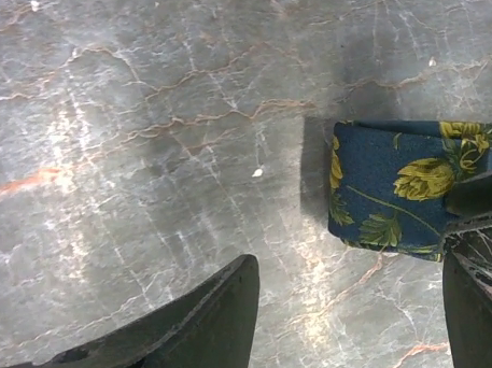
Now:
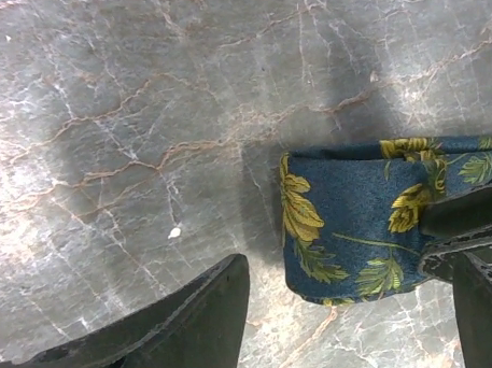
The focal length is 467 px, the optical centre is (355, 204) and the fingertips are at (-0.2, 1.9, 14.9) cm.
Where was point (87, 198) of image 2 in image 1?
[196, 135]
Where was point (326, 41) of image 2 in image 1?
[395, 28]
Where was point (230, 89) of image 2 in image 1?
[314, 60]
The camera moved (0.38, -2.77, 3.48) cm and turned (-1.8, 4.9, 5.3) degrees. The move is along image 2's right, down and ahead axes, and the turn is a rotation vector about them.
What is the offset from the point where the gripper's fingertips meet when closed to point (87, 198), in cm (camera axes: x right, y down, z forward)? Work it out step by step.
Same point in image 1: (196, 135)
Lens distortion: small
Corrected for the turn = (196, 135) rotated by (1.8, -4.9, -5.3) degrees = (142, 135)
Shift in y = 135 − 198 = -63 px
Pixels from centre = 135 − 204 = -69 px
Depth = (focal length × move down − pixels from centre × move ahead) ÷ shift = (467 × (-2.77) − (-69) × 3.48) ÷ (-63) = (-1293.59 − (-240.12)) ÷ (-63) = -1053.47 ÷ (-63) = 16.7 cm
Right of the camera = (x − centre x) × depth ÷ focal length = (87 − 355) × 16.7 ÷ 467 = -9.6 cm
Down from the camera = (y − centre y) × depth ÷ focal length = (198 − 204) × 16.7 ÷ 467 = -0.2 cm
Offset = (right, down, depth) − fingertips = (-9.6, -0.2, 16.7) − (-0.2, 1.9, 14.9) = (-9.4, -2.1, 1.8) cm
Between the fingers? no
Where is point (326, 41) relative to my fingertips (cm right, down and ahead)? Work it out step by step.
Same point in image 1: (395, 28)
Lens distortion: small
Corrected for the turn = (395, 28) rotated by (1.8, -4.9, -5.3) degrees = (338, 10)
Shift in y = 10 − 41 = -31 px
Pixels from centre = 10 − 204 = -194 px
Depth = (focal length × move down − pixels from centre × move ahead) ÷ shift = (467 × (-2.77) − (-194) × 3.48) ÷ (-31) = (-1293.59 − (-675.12)) ÷ (-31) = -618.47 ÷ (-31) = 20.0 cm
Right of the camera = (x − centre x) × depth ÷ focal length = (326 − 355) × 20.0 ÷ 467 = -1.2 cm
Down from the camera = (y − centre y) × depth ÷ focal length = (41 − 204) × 20.0 ÷ 467 = -7.0 cm
Offset = (right, down, depth) − fingertips = (-1.2, -7.0, 20.0) − (-0.2, 1.9, 14.9) = (-1.0, -8.9, 5.1) cm
Between the fingers? no
